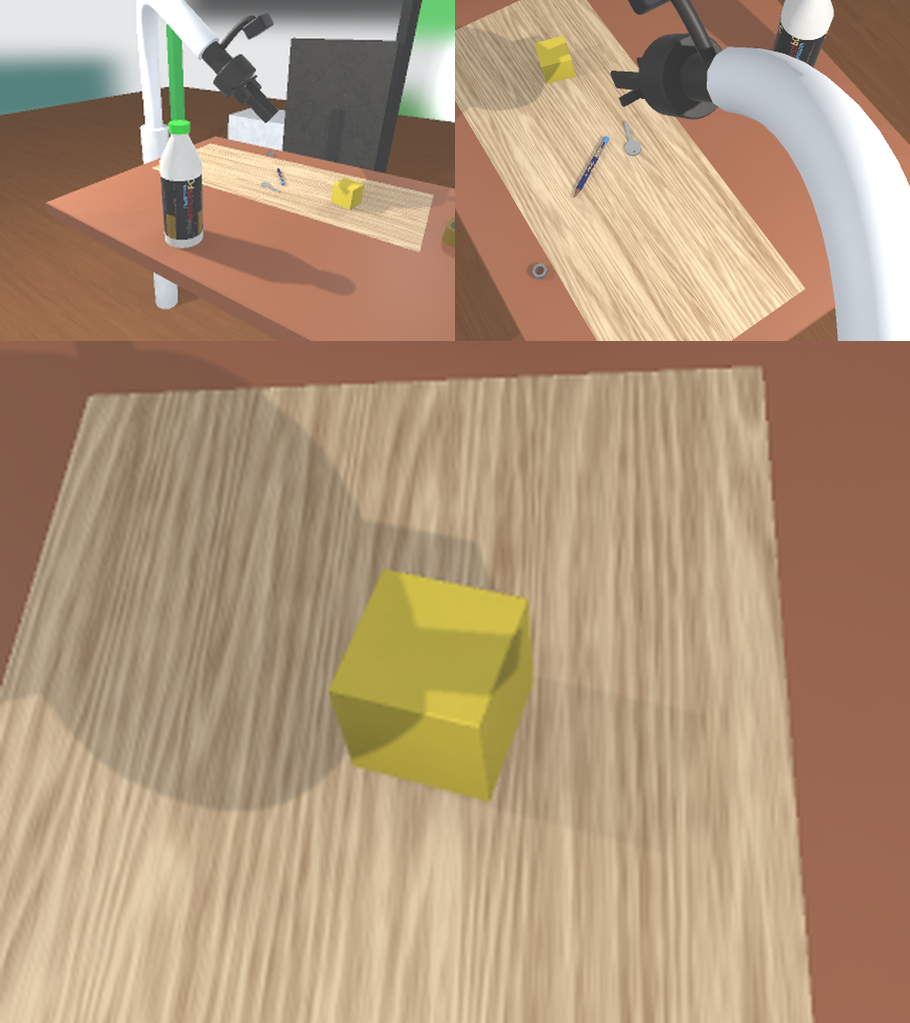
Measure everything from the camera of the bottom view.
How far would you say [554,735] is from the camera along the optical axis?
1.166 ft

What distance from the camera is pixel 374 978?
320mm

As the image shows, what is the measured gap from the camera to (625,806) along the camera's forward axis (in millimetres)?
341

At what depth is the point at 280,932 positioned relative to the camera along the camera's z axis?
32.9 centimetres

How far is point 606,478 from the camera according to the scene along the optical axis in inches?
15.99

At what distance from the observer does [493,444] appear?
1.375 feet

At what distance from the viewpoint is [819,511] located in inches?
15.38

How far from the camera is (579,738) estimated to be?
1.161 feet
